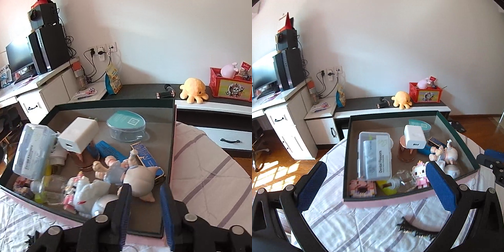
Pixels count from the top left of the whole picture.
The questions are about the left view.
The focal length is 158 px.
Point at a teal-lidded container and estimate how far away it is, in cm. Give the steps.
Location: (126, 126)
Opposite edges: (108, 125), (145, 127)
Size in the image = sqrt((145 - 108)^2 + (127 - 125)^2) = 37 px
Real size: about 6.6 cm
Depth = focal length * real size / size in the image = 158 * 6.6 / 37 = 28.2 cm
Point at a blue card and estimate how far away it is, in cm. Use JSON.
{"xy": [148, 159], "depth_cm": 23.1}
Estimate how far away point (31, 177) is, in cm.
19.2
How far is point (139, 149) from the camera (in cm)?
24.7
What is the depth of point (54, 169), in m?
0.239
